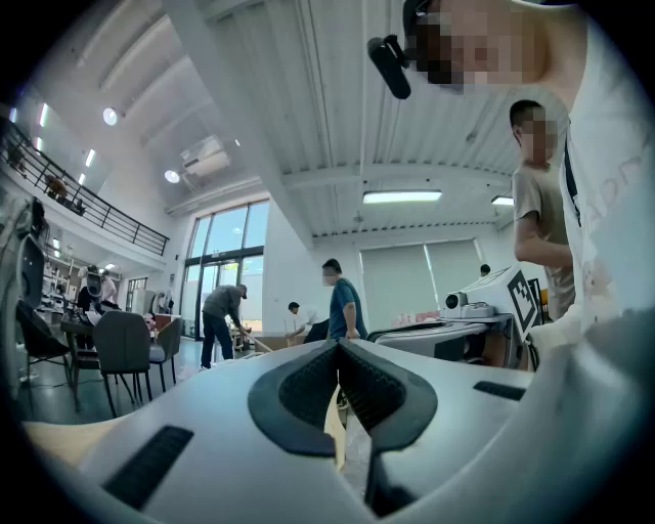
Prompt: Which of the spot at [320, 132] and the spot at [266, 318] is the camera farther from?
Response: The spot at [266, 318].

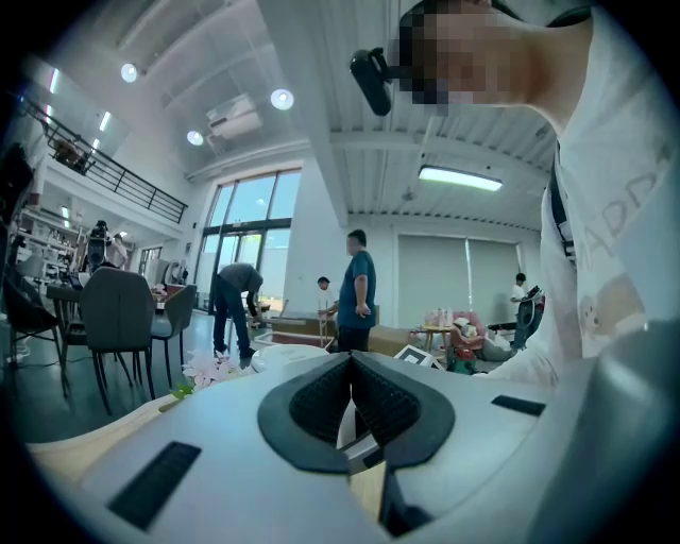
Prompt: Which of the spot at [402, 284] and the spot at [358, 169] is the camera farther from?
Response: The spot at [402, 284].

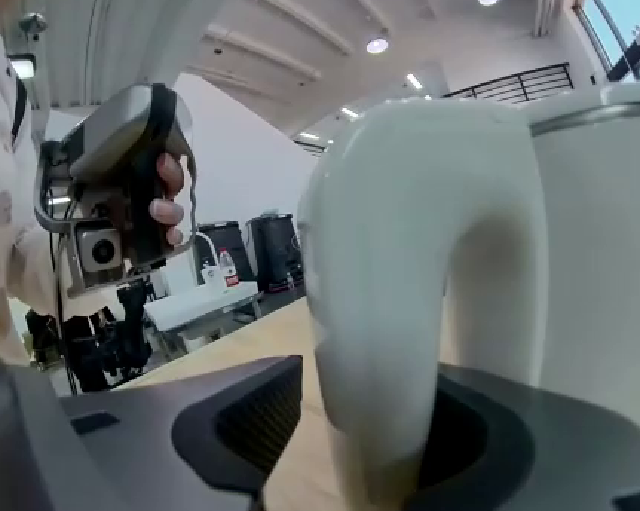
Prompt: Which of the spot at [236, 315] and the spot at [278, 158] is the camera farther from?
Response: The spot at [278, 158].

